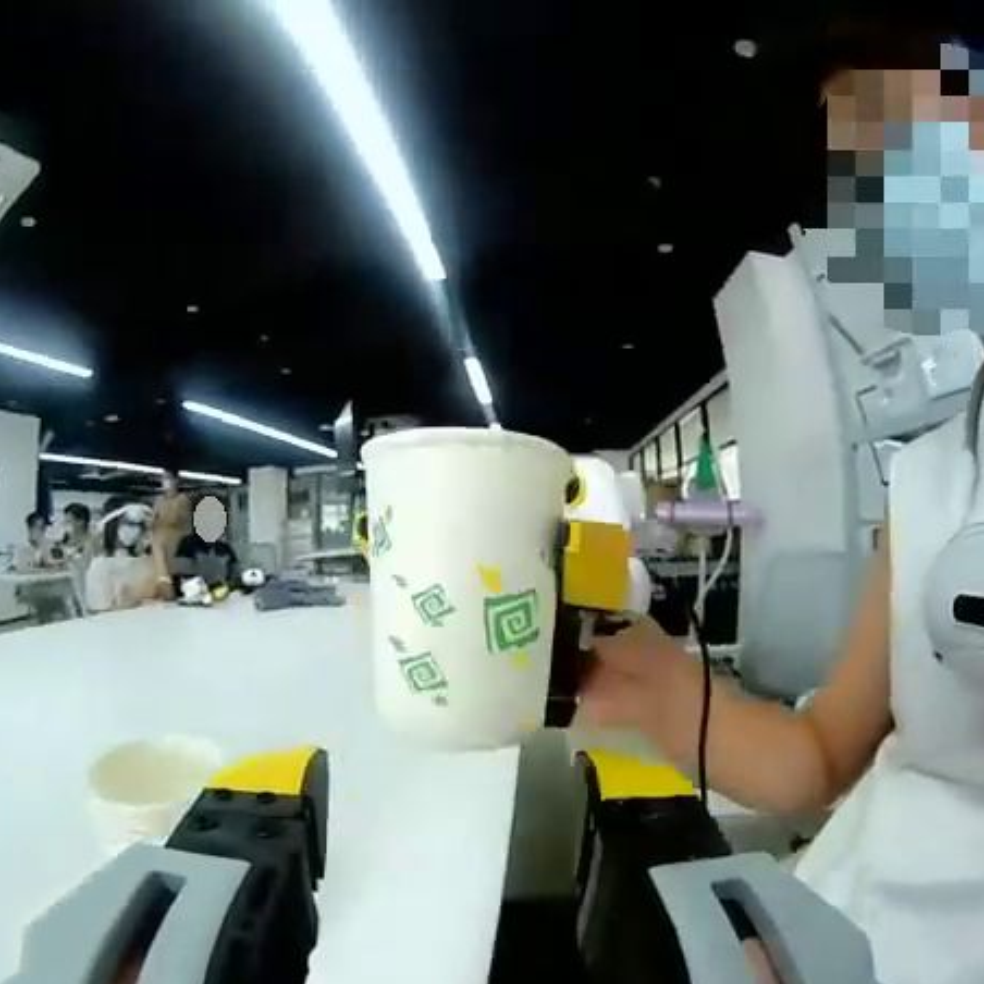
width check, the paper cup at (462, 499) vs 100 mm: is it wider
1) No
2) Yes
1
